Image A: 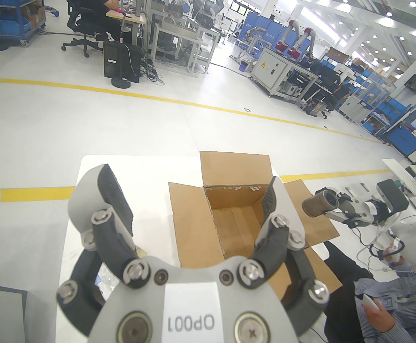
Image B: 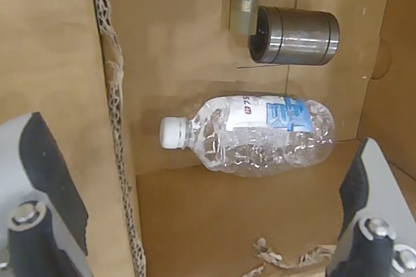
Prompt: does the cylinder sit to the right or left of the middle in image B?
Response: right

